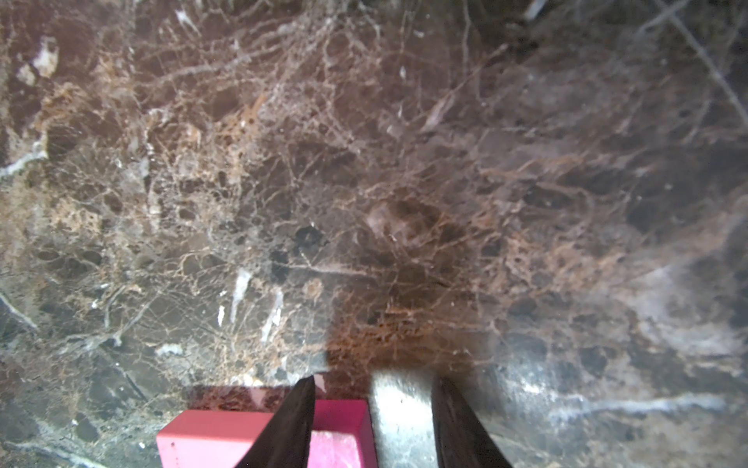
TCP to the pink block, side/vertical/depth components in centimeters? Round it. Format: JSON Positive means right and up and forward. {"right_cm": -7, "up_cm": -3, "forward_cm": 0}
